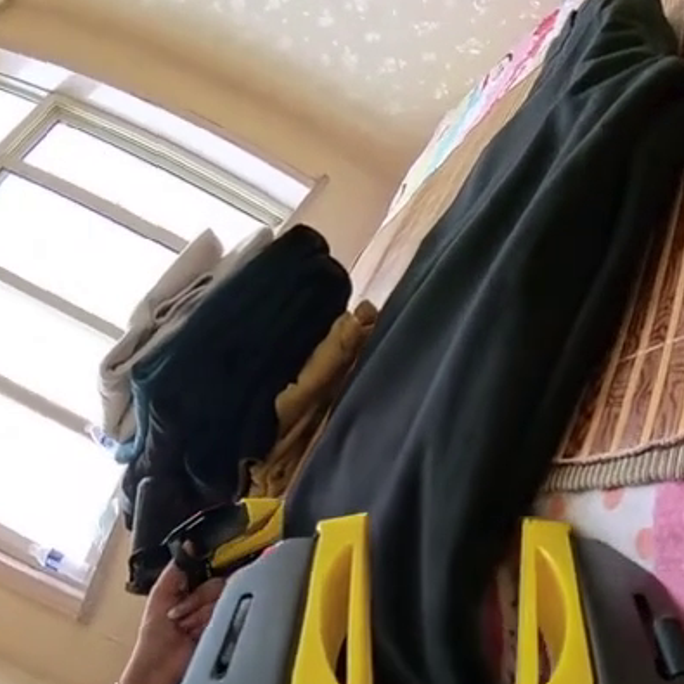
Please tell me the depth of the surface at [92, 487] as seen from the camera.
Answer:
1729 millimeters
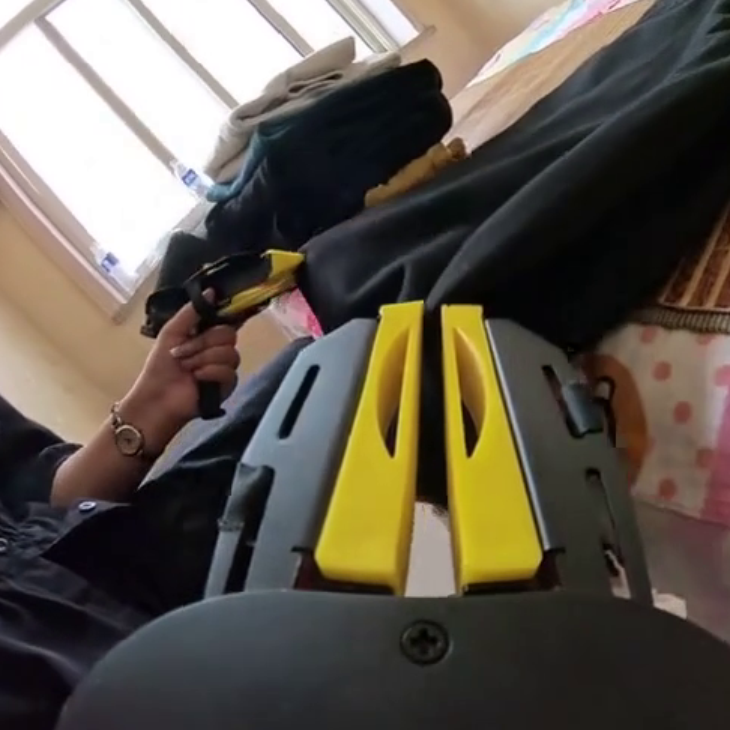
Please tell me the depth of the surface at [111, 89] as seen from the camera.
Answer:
1475 millimeters
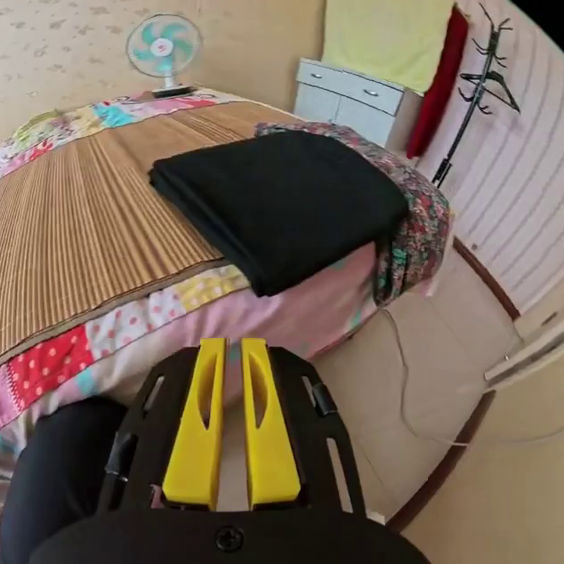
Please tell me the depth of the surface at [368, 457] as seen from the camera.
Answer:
641 millimeters
